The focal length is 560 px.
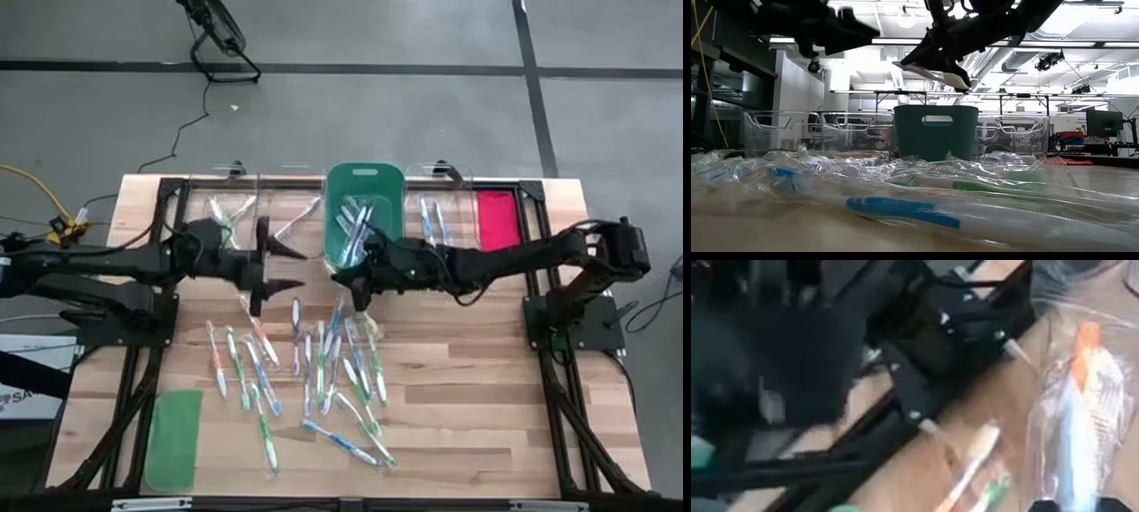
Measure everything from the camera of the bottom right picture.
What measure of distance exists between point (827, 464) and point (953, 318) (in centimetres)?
18.5

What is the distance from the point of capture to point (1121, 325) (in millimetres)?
424

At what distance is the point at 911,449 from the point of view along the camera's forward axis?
1.760 ft

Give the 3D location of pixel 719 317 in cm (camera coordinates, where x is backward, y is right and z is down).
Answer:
(-20.3, -6.3, -2.2)

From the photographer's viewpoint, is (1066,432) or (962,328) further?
(962,328)

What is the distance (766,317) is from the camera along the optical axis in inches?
8.00

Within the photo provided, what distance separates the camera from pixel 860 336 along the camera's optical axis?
201mm

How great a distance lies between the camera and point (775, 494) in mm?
673

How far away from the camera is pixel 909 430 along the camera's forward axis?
1.789ft

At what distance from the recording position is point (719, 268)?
0.670ft

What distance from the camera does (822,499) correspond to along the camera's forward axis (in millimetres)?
571

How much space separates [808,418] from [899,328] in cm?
33.9

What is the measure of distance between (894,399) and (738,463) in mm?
155

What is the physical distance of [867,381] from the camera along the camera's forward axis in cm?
70.3

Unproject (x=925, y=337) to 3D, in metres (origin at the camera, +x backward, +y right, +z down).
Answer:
(-0.511, 0.011, -0.043)

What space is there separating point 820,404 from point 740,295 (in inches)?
2.29

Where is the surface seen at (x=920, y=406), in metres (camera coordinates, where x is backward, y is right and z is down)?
(-0.526, 0.007, 0.020)

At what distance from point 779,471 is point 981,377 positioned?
21.0cm
